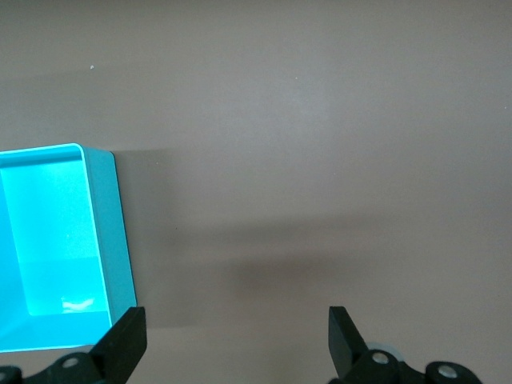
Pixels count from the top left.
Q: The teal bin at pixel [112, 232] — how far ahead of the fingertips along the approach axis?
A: around 0.346m
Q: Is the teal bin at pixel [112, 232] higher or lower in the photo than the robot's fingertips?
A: higher
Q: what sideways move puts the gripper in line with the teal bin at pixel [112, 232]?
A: left 0.233m
